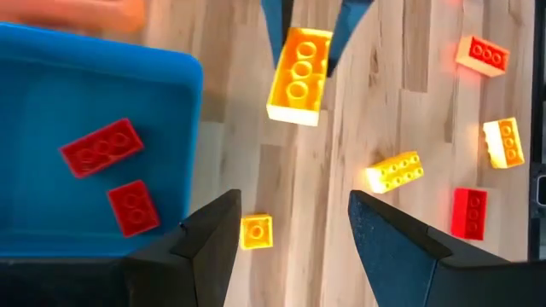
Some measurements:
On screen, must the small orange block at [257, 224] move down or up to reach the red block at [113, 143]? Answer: Up.
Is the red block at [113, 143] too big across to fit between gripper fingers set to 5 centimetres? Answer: No.
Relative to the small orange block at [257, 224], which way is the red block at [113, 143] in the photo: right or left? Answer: Left.
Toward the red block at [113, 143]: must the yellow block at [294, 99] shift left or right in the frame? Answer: Left.
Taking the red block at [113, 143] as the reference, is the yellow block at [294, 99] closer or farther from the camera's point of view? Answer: Closer.
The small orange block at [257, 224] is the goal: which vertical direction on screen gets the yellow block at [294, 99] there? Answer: Down.
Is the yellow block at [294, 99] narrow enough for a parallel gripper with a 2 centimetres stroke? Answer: No.
